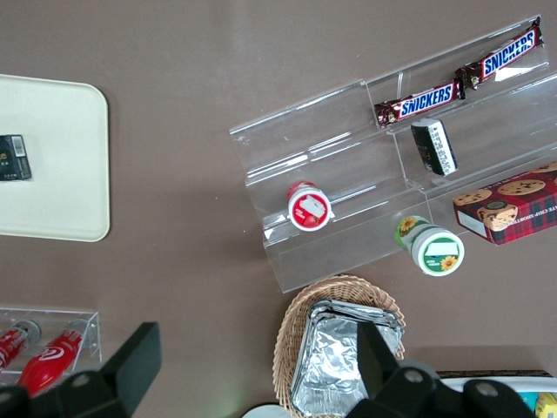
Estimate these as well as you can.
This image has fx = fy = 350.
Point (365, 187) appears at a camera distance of 23.1 inches.
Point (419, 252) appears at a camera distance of 14.5 inches.
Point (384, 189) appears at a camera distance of 23.1 inches.
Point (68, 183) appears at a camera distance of 22.9 inches.
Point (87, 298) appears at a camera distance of 24.9 inches.
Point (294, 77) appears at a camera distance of 21.4 inches.
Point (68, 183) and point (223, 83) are 12.2 inches apart.
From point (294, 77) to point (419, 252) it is 13.1 inches.
